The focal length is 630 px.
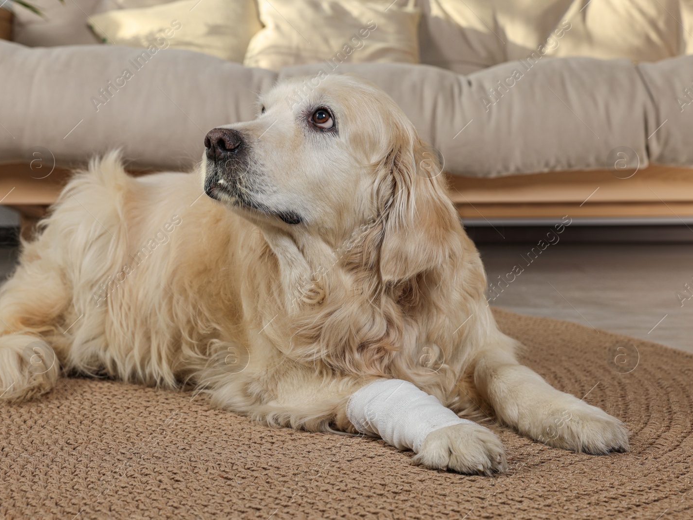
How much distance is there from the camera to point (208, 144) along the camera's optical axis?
1257 millimetres

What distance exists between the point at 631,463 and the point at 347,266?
2.08 ft

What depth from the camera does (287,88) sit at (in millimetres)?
1427

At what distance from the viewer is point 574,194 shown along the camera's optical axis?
2660 millimetres

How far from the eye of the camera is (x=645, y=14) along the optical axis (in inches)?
149

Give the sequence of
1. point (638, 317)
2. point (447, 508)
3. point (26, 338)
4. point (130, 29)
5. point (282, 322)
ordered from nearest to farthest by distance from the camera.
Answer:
point (447, 508), point (282, 322), point (26, 338), point (638, 317), point (130, 29)

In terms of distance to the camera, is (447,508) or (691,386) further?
(691,386)

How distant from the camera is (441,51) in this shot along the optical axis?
385 cm

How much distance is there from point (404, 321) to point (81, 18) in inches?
120

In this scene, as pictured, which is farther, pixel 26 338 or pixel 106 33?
pixel 106 33

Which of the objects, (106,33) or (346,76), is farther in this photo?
(106,33)

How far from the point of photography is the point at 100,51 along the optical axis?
95.1 inches

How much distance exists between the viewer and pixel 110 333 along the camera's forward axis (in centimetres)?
168

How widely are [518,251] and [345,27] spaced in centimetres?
191

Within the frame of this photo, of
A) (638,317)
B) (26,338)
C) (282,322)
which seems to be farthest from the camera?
(638,317)

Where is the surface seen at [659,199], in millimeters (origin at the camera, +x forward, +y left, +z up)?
(2707, -1337, 258)

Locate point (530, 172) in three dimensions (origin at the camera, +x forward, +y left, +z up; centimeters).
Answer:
(251, -73, 35)

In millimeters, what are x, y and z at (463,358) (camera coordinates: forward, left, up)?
(1380, -256, -216)

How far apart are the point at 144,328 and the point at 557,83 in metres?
1.86

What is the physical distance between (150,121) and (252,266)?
3.92 ft

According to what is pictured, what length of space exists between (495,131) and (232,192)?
149cm

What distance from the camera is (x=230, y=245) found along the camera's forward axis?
151 cm

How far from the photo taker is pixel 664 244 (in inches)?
181
